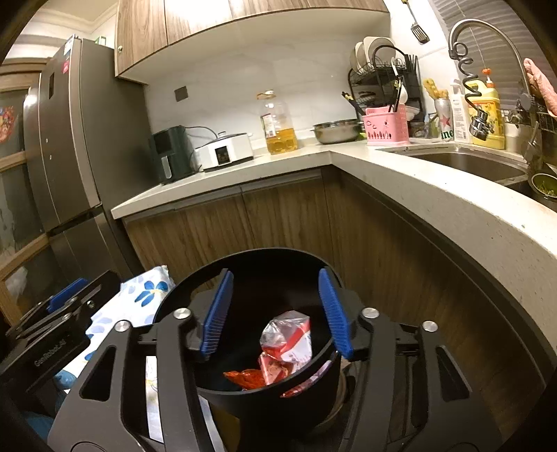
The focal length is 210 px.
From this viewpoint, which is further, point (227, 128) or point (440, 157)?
point (227, 128)

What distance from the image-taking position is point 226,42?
846 millimetres

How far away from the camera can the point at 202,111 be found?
111.5cm

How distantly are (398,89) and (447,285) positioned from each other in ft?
1.812

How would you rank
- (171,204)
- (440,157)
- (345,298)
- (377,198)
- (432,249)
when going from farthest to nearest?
(171,204)
(440,157)
(377,198)
(432,249)
(345,298)

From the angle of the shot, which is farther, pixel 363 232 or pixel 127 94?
pixel 127 94

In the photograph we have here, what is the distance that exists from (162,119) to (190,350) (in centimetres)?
146.0

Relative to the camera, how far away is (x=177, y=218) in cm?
78.7

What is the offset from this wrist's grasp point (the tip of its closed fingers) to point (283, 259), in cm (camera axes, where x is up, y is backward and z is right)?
(-1.9, -17.3, 1.0)

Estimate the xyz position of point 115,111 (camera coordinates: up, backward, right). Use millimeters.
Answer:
(590, -775, -859)

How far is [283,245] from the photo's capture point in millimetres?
821

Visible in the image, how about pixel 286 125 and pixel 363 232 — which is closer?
pixel 363 232

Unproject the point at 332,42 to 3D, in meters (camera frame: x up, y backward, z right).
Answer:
(1.108, -0.930, 0.350)

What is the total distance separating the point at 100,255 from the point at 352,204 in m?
1.075

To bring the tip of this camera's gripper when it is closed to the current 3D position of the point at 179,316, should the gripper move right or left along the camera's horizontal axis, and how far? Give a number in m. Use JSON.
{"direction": "left", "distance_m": 0.040}

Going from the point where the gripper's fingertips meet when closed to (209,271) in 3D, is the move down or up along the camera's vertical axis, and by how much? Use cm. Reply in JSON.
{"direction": "down", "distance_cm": 3.9}

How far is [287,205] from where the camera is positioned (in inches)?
29.94

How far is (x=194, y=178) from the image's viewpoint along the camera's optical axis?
79.9cm

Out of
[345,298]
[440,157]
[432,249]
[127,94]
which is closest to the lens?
[345,298]

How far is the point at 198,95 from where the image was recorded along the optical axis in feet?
3.541

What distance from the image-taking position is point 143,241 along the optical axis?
83.4cm

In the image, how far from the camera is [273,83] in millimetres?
1058

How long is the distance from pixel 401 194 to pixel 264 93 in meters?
0.919

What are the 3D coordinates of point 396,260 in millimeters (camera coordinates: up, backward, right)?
(-76, -356, 232)

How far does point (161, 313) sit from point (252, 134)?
1.136 meters

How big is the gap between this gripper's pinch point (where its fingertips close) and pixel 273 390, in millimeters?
90

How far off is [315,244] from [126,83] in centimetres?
139.6
